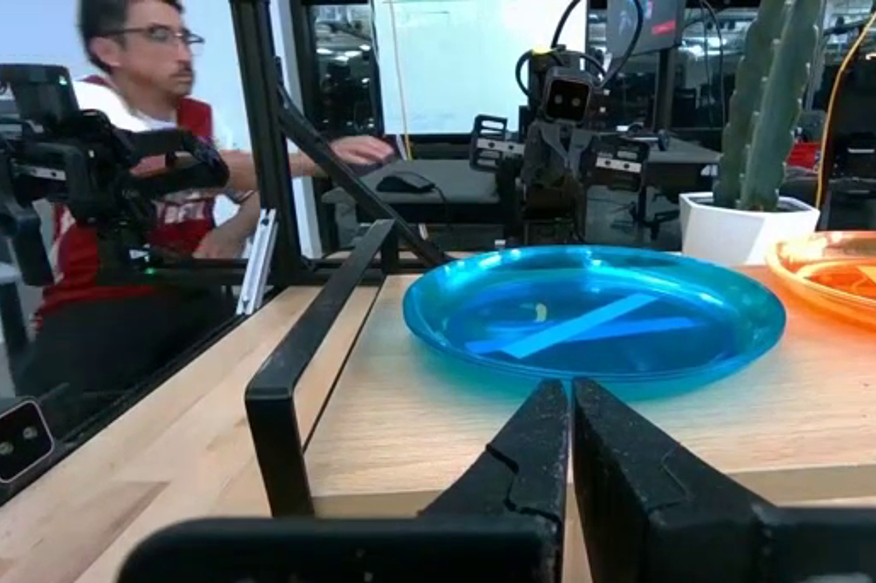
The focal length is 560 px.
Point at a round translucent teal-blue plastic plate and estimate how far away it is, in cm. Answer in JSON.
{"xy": [604, 313], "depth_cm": 25.7}
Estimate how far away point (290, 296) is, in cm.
74.4
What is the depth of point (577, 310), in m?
0.26
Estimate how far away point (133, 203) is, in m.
0.74
